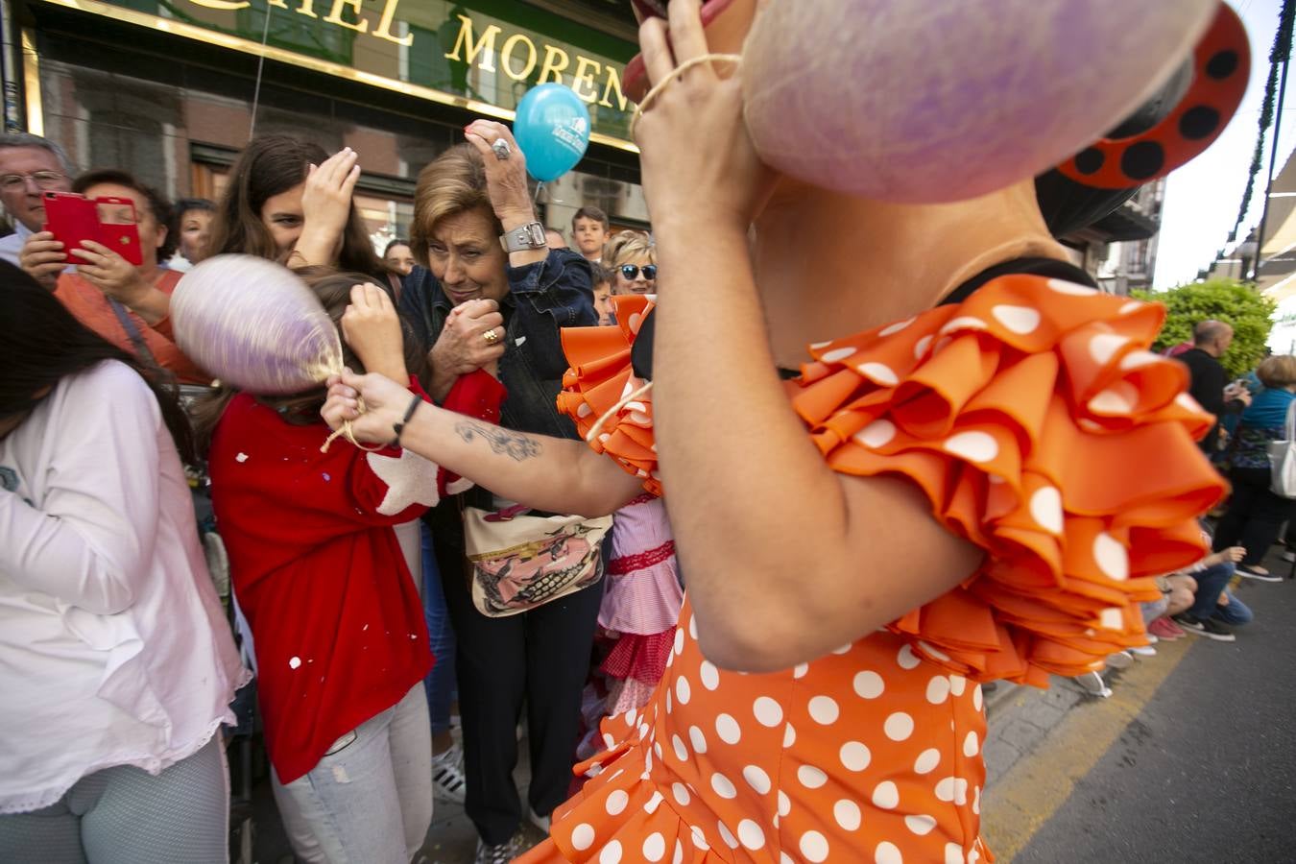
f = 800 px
What distance is the blue balloon seen at <551, 130> from the camera at, in cm? Round it.
Answer: Around 195 centimeters
Please estimate how far the blue balloon seen at <551, 130> lies from the printed handbag seen at <530, 557>. (Unit: cm) Round it.
Answer: Around 105 centimeters
Work out how far the spot at <799, 17> is from the camera's viewpoint. (Unit: cm) Round it.
Answer: Around 55 centimeters
